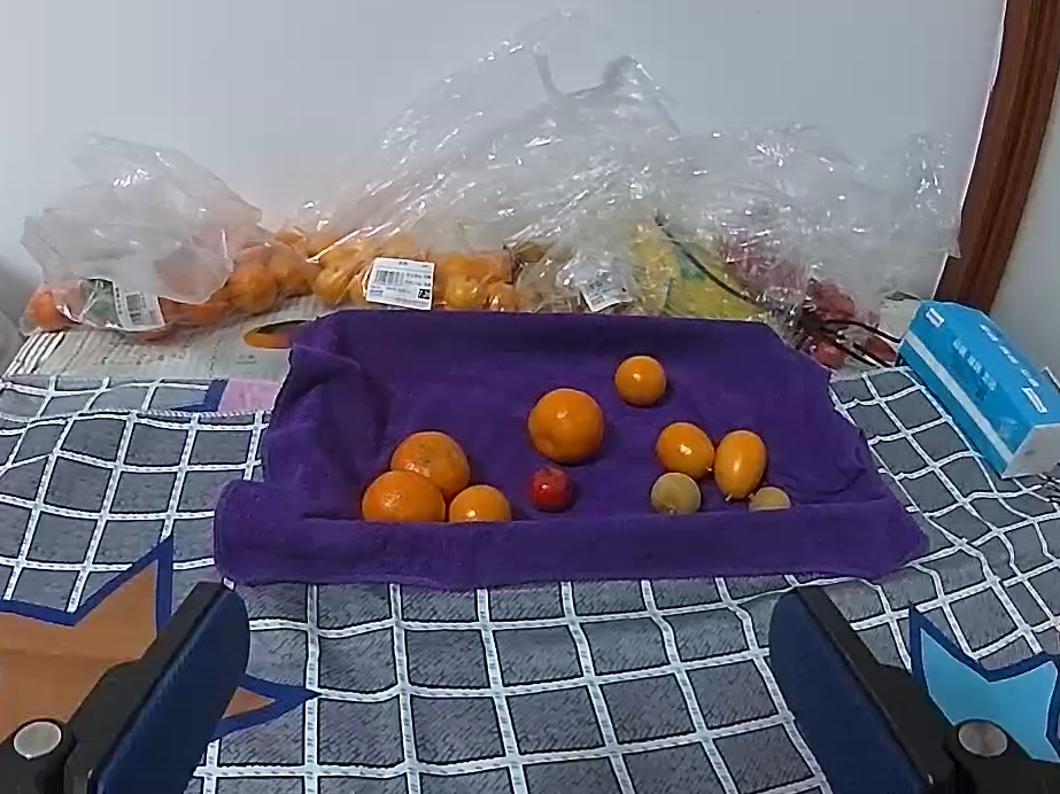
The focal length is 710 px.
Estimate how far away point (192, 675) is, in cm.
8.7
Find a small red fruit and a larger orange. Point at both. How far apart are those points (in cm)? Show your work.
Small red fruit: at (550, 490), depth ≈ 38.0 cm
Larger orange: at (563, 422), depth ≈ 40.2 cm
Gap in the image plane ≈ 3.7 cm
Depth gap = 40.2 − 38.0 = 2.2 cm
Total distance = √(gap in the image plane² + depth gap²) = √(3.7² + 2.2²) = 4.3 cm
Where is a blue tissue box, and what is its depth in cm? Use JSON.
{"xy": [1015, 417], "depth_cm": 41.9}
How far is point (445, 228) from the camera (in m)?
0.559
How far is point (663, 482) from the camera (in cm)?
38.3
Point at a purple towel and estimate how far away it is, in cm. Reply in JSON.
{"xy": [371, 381], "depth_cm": 44.8}
